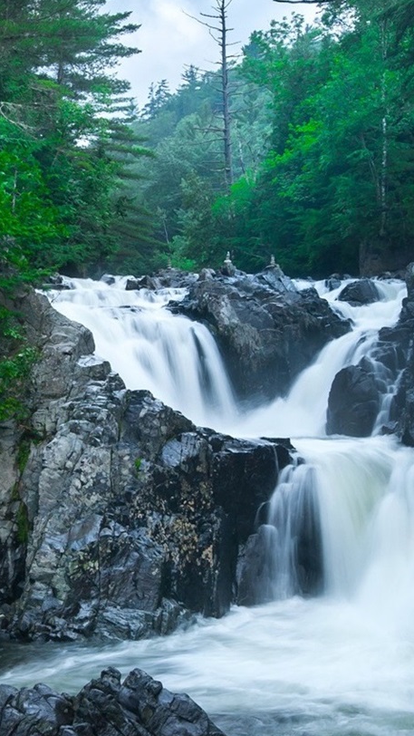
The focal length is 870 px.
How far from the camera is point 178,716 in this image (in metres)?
6.72

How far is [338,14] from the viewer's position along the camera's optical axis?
29.5 m

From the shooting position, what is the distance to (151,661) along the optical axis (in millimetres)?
9701

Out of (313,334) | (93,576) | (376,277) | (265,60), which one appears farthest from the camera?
(265,60)

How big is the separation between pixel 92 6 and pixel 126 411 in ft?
88.3

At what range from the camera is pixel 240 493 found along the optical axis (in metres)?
12.5

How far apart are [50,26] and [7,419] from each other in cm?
727

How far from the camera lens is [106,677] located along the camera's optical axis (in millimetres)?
6977

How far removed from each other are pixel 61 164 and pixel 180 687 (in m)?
15.9

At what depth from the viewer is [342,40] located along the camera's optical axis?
26044 millimetres

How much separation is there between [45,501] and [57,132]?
11.6m

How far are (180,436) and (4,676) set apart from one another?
446cm

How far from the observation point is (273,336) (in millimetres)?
18942

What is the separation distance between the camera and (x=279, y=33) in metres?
39.5

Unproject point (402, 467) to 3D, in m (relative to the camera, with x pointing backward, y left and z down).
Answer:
(-13.20, -2.97, 1.51)

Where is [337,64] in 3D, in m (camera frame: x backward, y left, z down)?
(-27.97, -4.13, -9.60)

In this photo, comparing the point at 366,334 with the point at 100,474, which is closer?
the point at 100,474

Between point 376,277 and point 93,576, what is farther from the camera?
point 376,277

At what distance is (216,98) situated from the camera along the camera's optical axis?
239 ft

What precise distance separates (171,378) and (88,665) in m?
8.52

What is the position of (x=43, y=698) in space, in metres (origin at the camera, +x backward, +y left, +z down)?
(-6.77, 1.29, 2.61)

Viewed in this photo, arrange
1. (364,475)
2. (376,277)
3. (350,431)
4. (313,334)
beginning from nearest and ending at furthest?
1. (364,475)
2. (350,431)
3. (313,334)
4. (376,277)

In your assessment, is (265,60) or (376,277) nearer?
(376,277)
